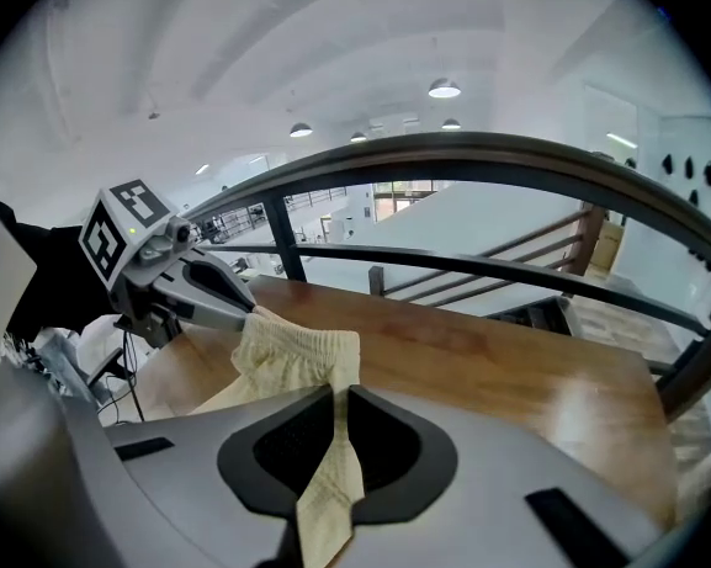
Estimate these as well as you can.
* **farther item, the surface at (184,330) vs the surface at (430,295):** the surface at (430,295)
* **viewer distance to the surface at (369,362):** 26 centimetres
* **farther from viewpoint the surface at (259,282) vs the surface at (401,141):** the surface at (259,282)
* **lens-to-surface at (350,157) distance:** 31 centimetres
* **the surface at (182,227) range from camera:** 14 centimetres
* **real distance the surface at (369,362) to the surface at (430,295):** 208 centimetres
